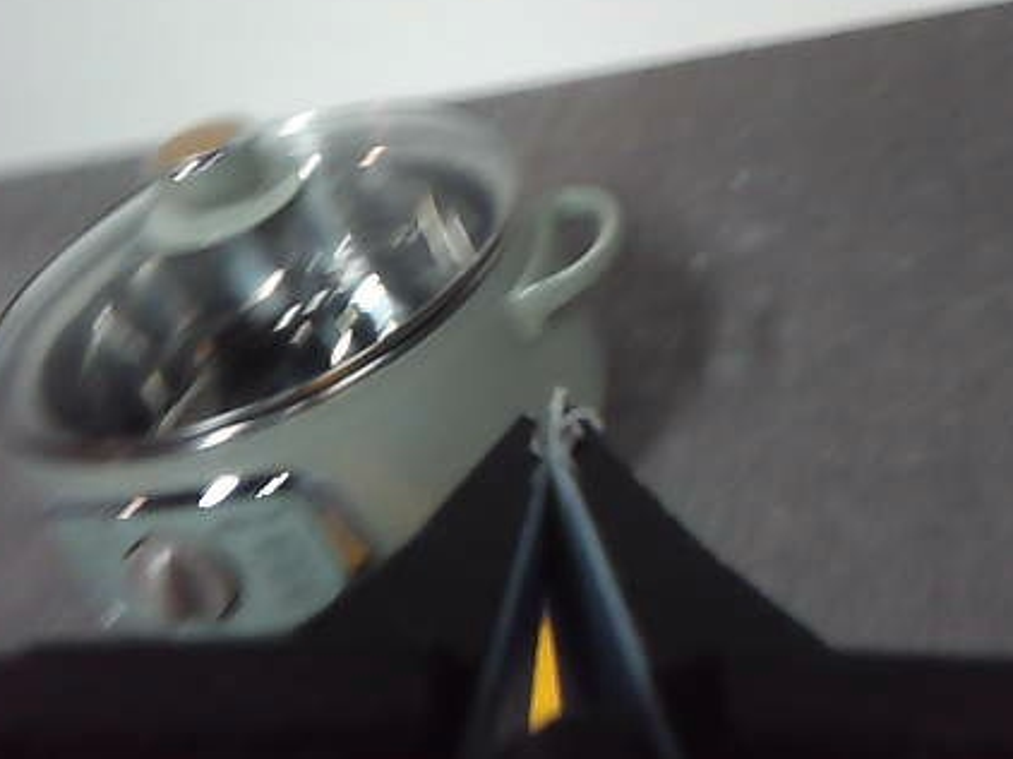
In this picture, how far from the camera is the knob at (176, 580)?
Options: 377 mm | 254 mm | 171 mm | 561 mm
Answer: 377 mm
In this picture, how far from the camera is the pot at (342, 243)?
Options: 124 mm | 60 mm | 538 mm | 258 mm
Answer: 538 mm
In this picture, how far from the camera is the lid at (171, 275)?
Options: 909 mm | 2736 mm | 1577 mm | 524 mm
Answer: 524 mm
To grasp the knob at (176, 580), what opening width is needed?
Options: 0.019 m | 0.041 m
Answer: 0.041 m
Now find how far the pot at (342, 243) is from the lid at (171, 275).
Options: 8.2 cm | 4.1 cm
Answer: 8.2 cm
